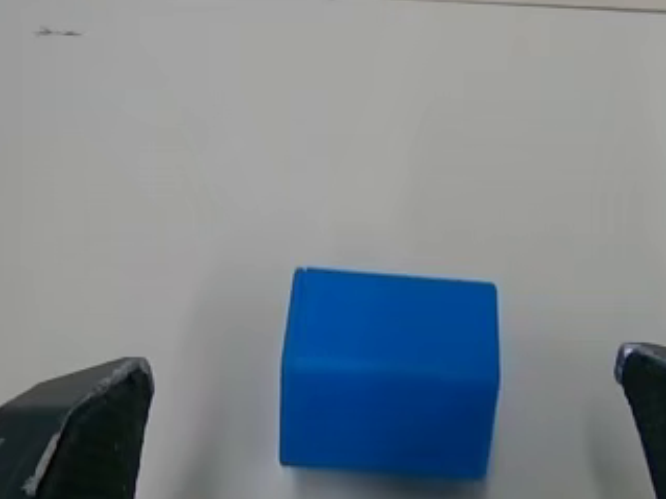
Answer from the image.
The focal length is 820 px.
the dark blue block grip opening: 0.028 m
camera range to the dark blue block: 0.107 m
